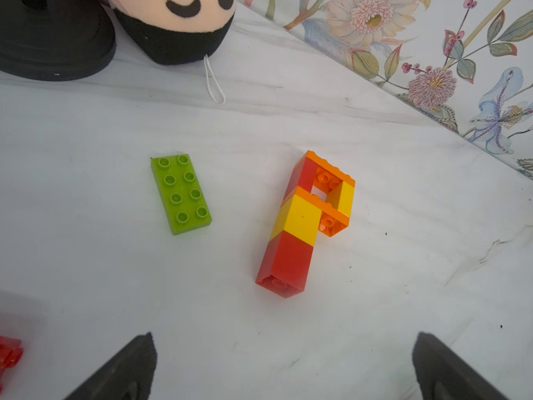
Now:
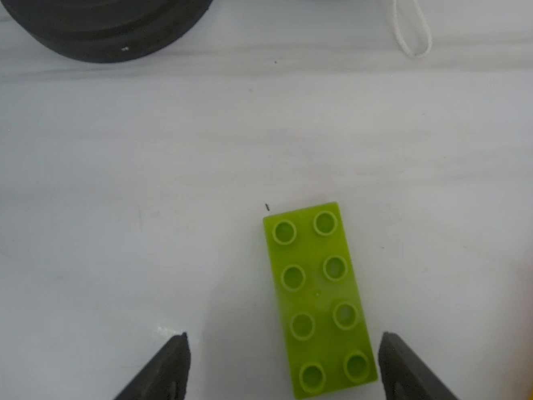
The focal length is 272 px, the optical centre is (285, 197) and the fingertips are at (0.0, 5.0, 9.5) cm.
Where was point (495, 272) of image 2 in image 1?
[257, 185]
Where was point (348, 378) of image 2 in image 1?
[199, 216]
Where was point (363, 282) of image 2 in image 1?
[202, 185]
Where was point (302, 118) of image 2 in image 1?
[167, 122]
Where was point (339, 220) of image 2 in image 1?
[189, 159]
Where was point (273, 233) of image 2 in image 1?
[158, 162]
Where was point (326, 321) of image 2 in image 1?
[187, 196]
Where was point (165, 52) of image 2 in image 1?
[82, 81]
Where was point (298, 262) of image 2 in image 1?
[172, 174]
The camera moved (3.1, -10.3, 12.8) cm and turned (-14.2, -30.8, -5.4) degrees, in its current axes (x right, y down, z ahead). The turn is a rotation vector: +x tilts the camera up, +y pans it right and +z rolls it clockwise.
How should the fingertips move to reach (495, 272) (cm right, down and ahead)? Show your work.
In image 1: (257, 185)
Lens distortion: small
Without the rotation = (257, 185) rotated by (14.2, 30.8, 5.4) degrees = (420, 113)
Shift in y = 113 - 272 = -159 px
Pixels from centre = 113 - 197 = -84 px
Depth = (focal length × move down - pixels from centre × move ahead) / shift = (272 × (-10.3) - (-84) × 12.8) / (-159) = (-2801.6 - (-1075.2)) / (-159) = -1726.4 / (-159) = 10.9 cm
Right of the camera ≈ 8.5 cm
Down from the camera ≈ 2.8 cm
Offset = (right, down, depth) - fingertips = (8.5, 2.8, 10.9) - (0.0, 5.0, 9.5) = (8.5, -2.2, 1.4) cm
Is that point where the fingertips would close? no
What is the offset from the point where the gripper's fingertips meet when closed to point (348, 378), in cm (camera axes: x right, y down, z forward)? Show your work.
In image 1: (199, 216)
Lens distortion: small
Without the rotation = (199, 216) rotated by (14.2, 30.8, 5.4) degrees = (351, 146)
Shift in y = 146 - 378 = -232 px
Pixels from centre = 146 - 197 = -51 px
Depth = (focal length × move down - pixels from centre × move ahead) / shift = (272 × (-10.3) - (-51) × 12.8) / (-232) = (-2801.6 - (-652.8)) / (-232) = -2148.8 / (-232) = 9.3 cm
Right of the camera ≈ 2.2 cm
Down from the camera ≈ 5.8 cm
Offset = (right, down, depth) - fingertips = (2.2, 5.8, 9.3) - (0.0, 5.0, 9.5) = (2.2, 0.8, -0.2) cm
Is that point where the fingertips would close? maybe
